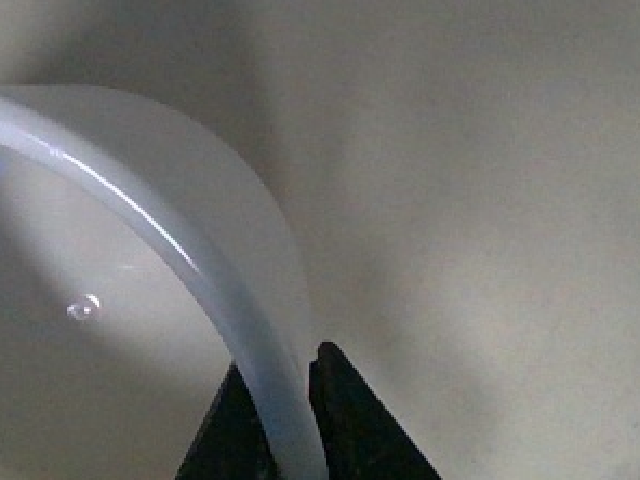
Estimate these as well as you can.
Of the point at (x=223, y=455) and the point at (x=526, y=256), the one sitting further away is the point at (x=526, y=256).
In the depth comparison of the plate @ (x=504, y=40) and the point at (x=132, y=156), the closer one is the point at (x=132, y=156).
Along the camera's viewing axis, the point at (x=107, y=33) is 6.2 inches out.
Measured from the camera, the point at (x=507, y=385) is 6.8 inches away.
